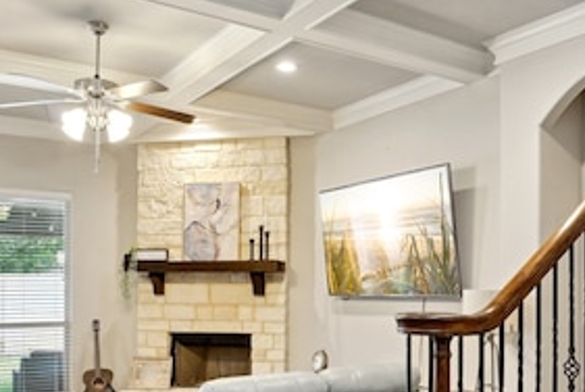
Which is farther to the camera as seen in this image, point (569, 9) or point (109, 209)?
point (109, 209)

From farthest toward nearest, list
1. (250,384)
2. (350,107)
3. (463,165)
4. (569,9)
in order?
(350,107) → (463,165) → (569,9) → (250,384)

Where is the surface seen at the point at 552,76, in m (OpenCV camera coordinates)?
(1.65, -0.74, 4.18)

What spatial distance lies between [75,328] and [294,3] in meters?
4.41

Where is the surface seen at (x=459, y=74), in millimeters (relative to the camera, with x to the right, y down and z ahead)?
(1162, -825, 4636)

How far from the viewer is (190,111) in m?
5.80

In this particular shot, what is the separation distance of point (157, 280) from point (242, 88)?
2265 mm

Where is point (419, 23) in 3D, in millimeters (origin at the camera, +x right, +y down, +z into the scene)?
(809, -1057, 4274)

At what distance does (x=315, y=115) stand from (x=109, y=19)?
2323 mm

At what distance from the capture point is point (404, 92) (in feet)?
18.0

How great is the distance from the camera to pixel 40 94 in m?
5.73

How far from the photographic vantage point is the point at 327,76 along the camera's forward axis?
5.28m

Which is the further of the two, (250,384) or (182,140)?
(182,140)

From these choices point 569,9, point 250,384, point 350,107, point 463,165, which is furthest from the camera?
point 350,107

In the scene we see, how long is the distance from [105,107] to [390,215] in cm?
226

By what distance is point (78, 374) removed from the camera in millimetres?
6743

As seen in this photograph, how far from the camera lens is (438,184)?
483 centimetres

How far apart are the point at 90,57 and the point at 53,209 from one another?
2340 mm

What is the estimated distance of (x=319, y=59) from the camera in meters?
4.90

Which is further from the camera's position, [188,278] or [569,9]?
[188,278]

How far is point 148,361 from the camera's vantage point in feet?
21.9

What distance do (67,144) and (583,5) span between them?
16.8 feet

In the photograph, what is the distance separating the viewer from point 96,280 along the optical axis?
6933 millimetres
